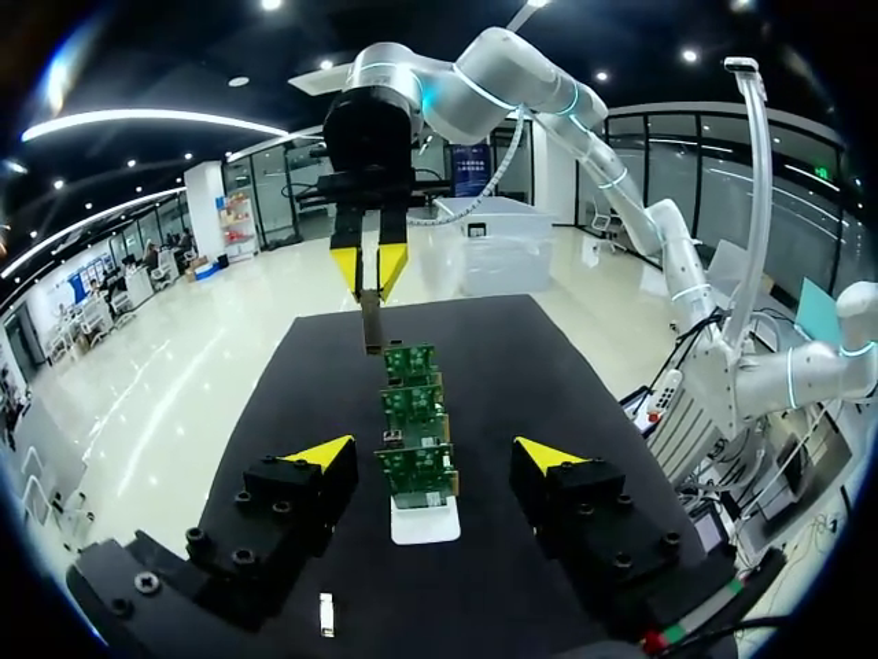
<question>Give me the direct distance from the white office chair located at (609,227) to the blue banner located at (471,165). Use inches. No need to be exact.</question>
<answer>Looks like 101 in.</answer>
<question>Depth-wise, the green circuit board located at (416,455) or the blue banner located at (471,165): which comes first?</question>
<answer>The green circuit board is closer.</answer>
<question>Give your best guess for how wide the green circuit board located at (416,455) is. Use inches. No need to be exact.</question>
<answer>That'd be about 3 in.</answer>
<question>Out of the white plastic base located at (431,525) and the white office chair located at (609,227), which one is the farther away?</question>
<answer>I think the white office chair.</answer>
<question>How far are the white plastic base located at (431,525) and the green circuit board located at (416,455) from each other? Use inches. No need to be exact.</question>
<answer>~5 in</answer>
